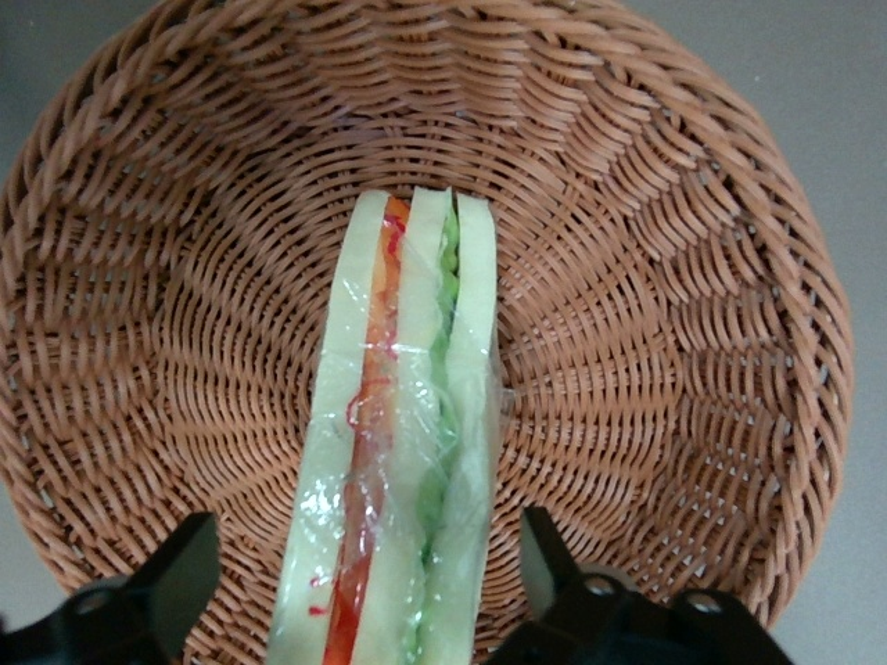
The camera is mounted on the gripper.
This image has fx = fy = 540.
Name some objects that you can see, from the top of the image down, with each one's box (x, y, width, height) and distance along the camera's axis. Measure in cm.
- brown wicker basket: [0, 0, 851, 664]; 20.2 cm
- wrapped sandwich: [267, 188, 232, 477]; 12.2 cm

